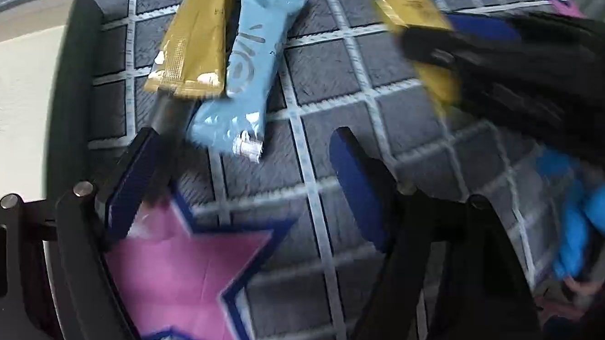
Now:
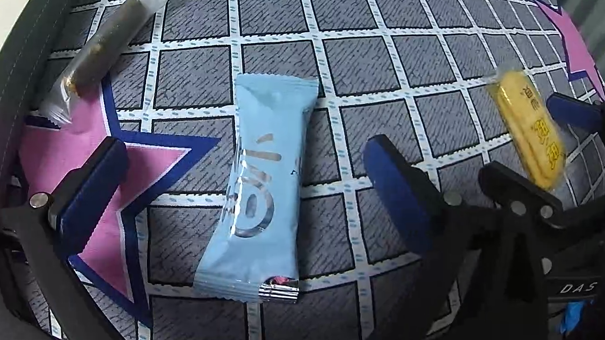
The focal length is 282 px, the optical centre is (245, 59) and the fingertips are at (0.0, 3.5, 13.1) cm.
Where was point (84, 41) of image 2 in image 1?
[124, 126]
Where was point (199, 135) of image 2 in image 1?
[278, 218]
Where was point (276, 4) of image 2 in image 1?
[326, 61]
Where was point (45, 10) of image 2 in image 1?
[73, 96]
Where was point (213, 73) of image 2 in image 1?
[278, 152]
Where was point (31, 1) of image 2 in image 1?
[57, 91]
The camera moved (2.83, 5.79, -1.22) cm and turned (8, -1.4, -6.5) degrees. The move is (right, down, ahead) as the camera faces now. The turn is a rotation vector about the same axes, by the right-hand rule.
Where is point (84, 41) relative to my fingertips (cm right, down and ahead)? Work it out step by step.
In image 1: (124, 126)
Lens distortion: large, but it mostly cancels out here
With the camera's turn undone = (124, 126) rotated by (-8, 1.4, 6.5) degrees = (118, 154)
Shift in y = 154 - 41 = 113 px
Pixels from centre = 154 - 59 = 95 px
Depth = (focal length * move down - pixels from centre * move ahead) / shift = (282 * 5.79 - 95 * (-1.22)) / 113 = (1632.78 - (-115.9)) / 113 = 1748.68 / 113 = 15.5 cm
Right of the camera ≈ -10.0 cm
Down from the camera ≈ -1.1 cm
From the fingertips = (right, down, depth) - fingertips = (-10.0, -1.1, 15.5) - (0.0, 3.5, 13.1) = (-10.0, -4.6, 2.4) cm
Between the fingers? no
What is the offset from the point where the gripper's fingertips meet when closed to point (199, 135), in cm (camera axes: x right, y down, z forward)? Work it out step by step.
In image 1: (278, 218)
Lens distortion: too large to triangulate
Depth by eye ≈ 11.6 cm
Right of the camera = (x - centre x) * depth / focal length = (199 - 245) * 11.6 / 282 = -1.9 cm
Down from the camera = (y - centre y) * depth / focal length = (135 - 59) * 11.6 / 282 = 3.1 cm
From the fingertips = (right, down, depth) - fingertips = (-1.9, 3.1, 11.6) - (0.0, 3.5, 13.1) = (-1.9, -0.4, -1.5) cm
Between the fingers? yes
